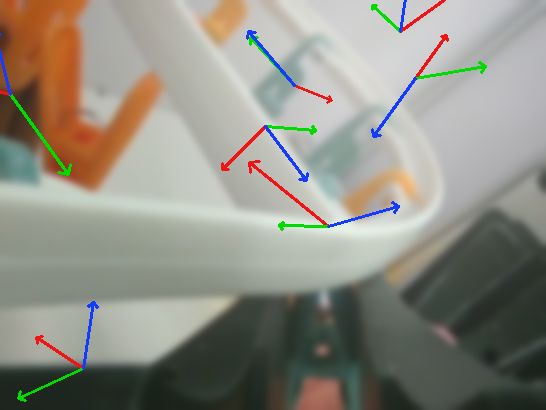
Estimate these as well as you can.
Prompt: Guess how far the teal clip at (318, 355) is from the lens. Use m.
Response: about 0.132m

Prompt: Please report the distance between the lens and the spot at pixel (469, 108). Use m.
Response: about 0.967m

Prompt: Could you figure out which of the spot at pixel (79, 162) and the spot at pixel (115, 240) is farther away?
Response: the spot at pixel (79, 162)

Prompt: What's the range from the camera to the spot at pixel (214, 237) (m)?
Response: about 0.089m

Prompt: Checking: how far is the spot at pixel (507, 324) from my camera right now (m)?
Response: about 0.221m

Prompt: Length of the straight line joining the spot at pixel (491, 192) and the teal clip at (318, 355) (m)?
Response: about 0.681m

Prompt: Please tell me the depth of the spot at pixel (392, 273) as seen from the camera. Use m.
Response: about 0.838m

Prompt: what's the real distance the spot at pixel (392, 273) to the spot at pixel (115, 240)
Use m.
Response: about 0.793m

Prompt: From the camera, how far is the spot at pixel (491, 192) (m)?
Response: about 0.744m

